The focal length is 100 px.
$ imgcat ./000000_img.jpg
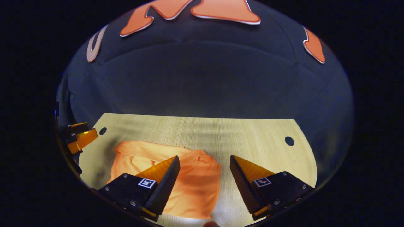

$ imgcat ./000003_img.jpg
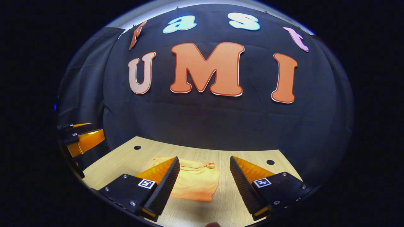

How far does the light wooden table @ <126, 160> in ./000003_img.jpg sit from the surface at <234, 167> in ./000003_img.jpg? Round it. 56 centimetres.
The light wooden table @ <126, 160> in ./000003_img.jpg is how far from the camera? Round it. 38 centimetres.
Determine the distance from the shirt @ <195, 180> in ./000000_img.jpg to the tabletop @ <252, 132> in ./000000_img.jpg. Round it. 26 centimetres.
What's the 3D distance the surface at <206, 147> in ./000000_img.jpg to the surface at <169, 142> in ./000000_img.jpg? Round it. 11 centimetres.
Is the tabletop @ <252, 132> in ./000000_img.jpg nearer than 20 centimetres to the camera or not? Nope.
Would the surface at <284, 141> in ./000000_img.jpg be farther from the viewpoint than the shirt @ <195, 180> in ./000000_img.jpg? Yep.
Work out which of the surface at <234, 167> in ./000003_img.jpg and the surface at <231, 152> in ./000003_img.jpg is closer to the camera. The surface at <234, 167> in ./000003_img.jpg.
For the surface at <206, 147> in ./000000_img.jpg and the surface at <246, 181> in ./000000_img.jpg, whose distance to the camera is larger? The surface at <206, 147> in ./000000_img.jpg.
